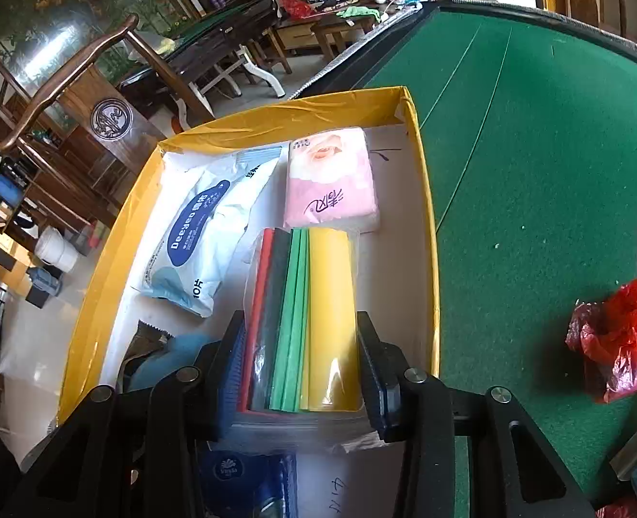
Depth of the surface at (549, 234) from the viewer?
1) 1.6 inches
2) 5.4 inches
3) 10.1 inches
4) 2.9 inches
2
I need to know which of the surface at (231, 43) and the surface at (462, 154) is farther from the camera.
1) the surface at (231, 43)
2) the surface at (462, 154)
1
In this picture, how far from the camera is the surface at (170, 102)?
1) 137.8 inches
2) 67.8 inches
2
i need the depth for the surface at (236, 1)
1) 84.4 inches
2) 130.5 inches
1
